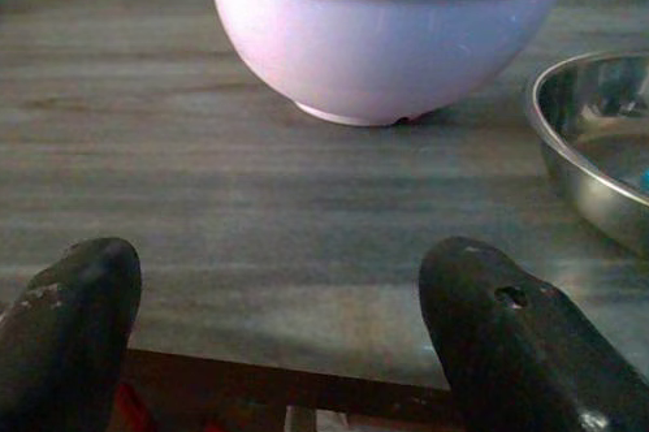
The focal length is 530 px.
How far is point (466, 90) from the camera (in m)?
0.19
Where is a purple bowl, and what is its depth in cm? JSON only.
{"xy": [386, 17], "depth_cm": 16.3}
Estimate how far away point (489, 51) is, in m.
0.17
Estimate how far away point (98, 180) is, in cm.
19.4
